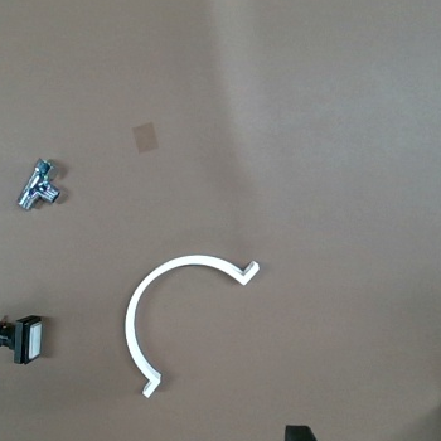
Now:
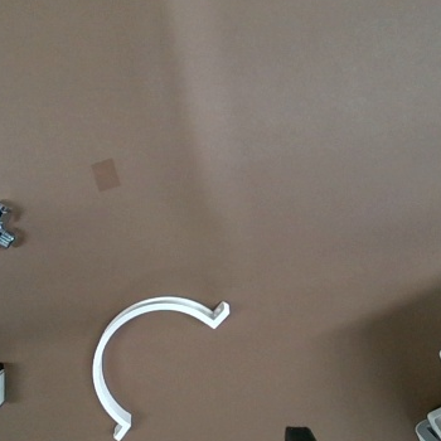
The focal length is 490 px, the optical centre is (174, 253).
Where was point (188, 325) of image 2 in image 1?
[219, 281]
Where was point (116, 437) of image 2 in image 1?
[145, 394]
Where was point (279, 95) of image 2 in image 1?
[307, 64]
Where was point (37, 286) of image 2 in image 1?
[77, 240]
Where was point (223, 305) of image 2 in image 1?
[253, 264]
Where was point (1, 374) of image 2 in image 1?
[39, 326]
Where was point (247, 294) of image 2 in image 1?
[277, 254]
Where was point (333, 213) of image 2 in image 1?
[360, 176]
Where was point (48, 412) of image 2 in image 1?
[81, 367]
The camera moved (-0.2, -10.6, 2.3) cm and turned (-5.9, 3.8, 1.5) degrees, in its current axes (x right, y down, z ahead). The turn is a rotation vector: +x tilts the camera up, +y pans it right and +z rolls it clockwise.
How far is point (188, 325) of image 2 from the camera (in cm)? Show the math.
Same point in image 1: (219, 281)
Lens distortion: small
Without the rotation = (219, 281) rotated by (5.9, -3.8, -1.5) degrees = (186, 230)
Parallax in y = 230 - 325 = -95 px
Pixels from centre = 230 - 253 = -23 px
Depth = (focal length × move down - pixels from centre × move ahead) / parallax = (490 × (-10.6) - (-23) × 2.3) / (-95) = (-5194 - (-52.9)) / (-95) = -5141.1 / (-95) = 54.1 cm
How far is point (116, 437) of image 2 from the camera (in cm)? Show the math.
Same point in image 1: (145, 394)
Lens distortion: small
Without the rotation = (145, 394) rotated by (5.9, -3.8, -1.5) degrees = (116, 343)
Parallax in y = 343 - 437 = -94 px
Pixels from centre = 343 - 253 = 90 px
Depth = (focal length × move down - pixels from centre × move ahead) / parallax = (490 × (-10.6) - 90 × 2.3) / (-94) = (-5194 - 207) / (-94) = -5401 / (-94) = 57.5 cm
